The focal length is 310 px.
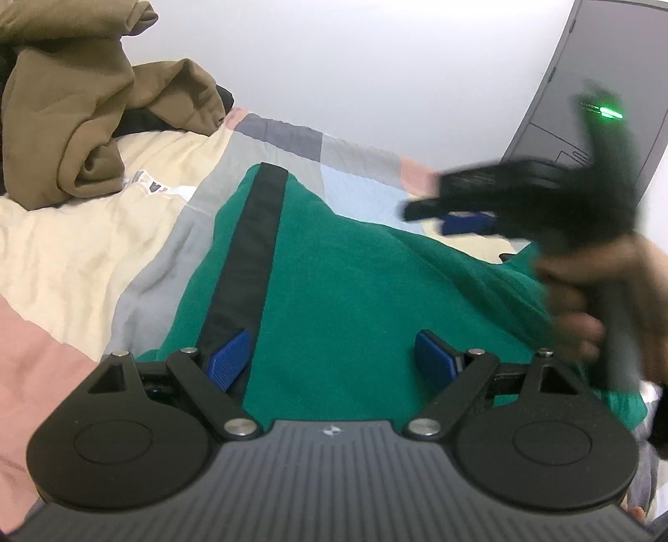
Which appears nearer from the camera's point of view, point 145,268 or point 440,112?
point 145,268

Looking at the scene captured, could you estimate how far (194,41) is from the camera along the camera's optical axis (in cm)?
112.7

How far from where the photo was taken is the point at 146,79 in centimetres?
36.8

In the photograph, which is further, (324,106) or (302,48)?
(324,106)

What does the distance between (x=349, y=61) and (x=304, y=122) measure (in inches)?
15.83

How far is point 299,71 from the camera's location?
4.314 feet

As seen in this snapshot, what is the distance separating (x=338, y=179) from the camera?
0.492m

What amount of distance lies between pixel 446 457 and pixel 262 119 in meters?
0.651

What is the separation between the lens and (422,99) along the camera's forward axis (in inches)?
56.32

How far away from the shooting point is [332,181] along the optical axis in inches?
18.70

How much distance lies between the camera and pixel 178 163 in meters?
0.356

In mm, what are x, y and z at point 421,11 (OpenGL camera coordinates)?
(434, 1257, -1111)

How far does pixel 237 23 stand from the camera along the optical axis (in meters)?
1.108

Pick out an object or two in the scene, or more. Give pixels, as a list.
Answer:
- green light (608, 111)
- green garment (355, 292)

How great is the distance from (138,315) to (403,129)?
164.2cm

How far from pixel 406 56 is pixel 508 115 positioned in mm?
702

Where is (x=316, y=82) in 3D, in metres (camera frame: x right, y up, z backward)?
(-0.086, 0.906, -1.356)

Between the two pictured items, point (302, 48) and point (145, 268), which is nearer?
point (145, 268)
